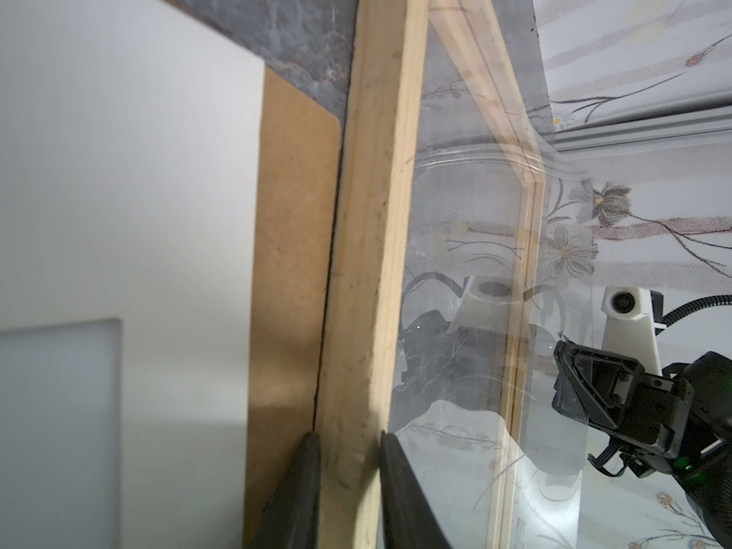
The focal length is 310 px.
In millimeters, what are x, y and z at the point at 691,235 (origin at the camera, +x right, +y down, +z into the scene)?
(546, -61, 549)

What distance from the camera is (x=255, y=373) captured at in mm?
78

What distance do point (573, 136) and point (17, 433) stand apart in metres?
0.802

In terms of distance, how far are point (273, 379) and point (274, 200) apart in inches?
1.80

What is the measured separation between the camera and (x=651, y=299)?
12.79 inches

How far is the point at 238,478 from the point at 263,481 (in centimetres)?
1.0

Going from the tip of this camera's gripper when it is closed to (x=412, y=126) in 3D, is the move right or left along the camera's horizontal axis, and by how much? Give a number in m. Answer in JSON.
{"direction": "right", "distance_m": 0.021}

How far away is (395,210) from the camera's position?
0.095 m

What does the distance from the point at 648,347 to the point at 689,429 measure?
0.087 meters

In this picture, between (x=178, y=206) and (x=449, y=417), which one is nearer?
(x=178, y=206)

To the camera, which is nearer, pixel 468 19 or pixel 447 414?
pixel 468 19

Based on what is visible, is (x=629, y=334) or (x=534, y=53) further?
(x=534, y=53)

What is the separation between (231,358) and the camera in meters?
0.071

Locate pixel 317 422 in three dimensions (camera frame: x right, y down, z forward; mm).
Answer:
(-16, 44, 98)

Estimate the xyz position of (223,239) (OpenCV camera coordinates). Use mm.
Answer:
(-32, -7, 67)

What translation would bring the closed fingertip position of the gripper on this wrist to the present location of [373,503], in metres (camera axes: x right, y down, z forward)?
(0.009, 0.013, -0.003)

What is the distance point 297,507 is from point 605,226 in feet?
2.404

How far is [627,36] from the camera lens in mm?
420

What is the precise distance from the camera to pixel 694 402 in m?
0.320

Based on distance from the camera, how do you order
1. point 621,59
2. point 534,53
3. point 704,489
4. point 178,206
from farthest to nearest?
point 621,59
point 534,53
point 704,489
point 178,206

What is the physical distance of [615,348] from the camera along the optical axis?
0.333 m

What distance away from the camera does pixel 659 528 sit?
546mm

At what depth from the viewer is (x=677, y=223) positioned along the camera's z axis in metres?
0.560

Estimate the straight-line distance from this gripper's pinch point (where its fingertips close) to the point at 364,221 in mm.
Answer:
66

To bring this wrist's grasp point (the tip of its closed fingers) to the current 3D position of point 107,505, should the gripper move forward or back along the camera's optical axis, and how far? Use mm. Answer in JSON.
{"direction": "back", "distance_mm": 41}

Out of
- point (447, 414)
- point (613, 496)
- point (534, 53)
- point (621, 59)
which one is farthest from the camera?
point (613, 496)

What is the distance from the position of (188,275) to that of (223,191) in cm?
1.9
